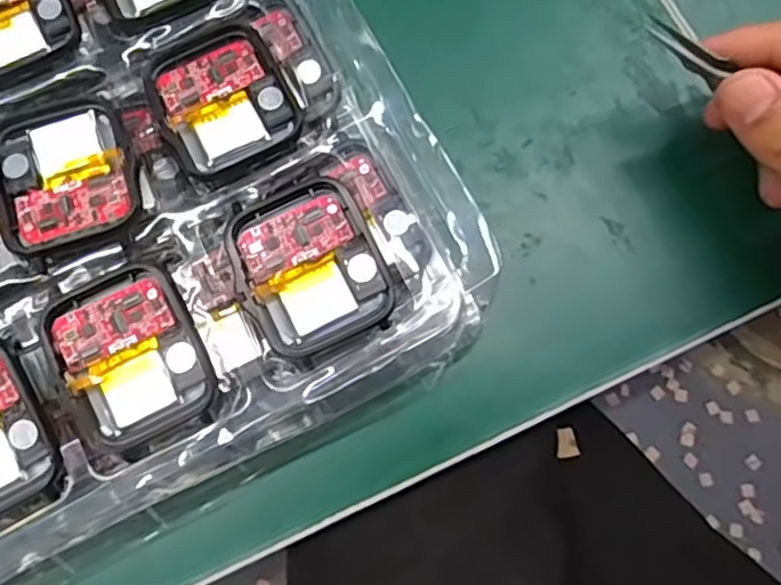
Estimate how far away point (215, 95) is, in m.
0.201
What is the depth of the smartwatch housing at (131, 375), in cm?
18.1
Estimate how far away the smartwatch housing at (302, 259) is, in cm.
18.9
